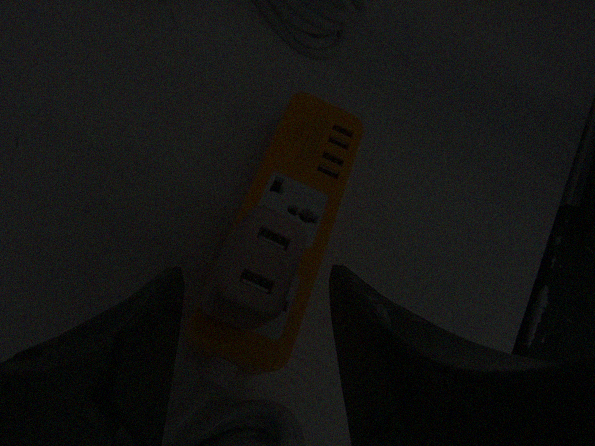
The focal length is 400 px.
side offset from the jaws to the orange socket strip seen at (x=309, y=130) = Right by 30 millimetres.
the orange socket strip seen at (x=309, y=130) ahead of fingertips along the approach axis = 109 millimetres.
